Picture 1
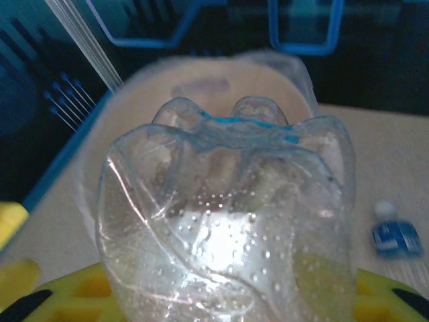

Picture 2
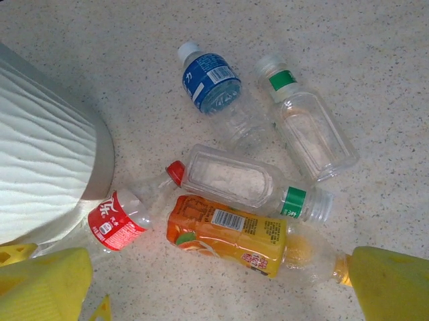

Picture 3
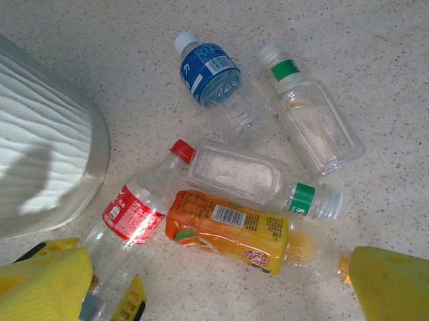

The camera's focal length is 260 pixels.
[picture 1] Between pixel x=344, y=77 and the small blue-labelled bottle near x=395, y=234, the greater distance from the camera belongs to pixel x=344, y=77.
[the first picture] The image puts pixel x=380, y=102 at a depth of 582 millimeters.
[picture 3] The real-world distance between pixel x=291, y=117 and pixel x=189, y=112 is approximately 143 millimeters.
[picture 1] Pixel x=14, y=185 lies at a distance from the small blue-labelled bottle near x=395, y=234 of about 856 millimeters.
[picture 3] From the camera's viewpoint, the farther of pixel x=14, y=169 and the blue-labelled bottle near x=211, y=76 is the blue-labelled bottle near x=211, y=76.
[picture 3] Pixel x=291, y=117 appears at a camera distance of 278 millimeters.
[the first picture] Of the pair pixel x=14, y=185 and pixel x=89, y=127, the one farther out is pixel x=89, y=127.
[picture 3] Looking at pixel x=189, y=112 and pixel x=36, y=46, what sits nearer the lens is pixel x=189, y=112.
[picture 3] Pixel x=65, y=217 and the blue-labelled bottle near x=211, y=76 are 257 millimeters apart.
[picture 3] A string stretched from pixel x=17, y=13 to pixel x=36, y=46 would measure 83 millimeters.
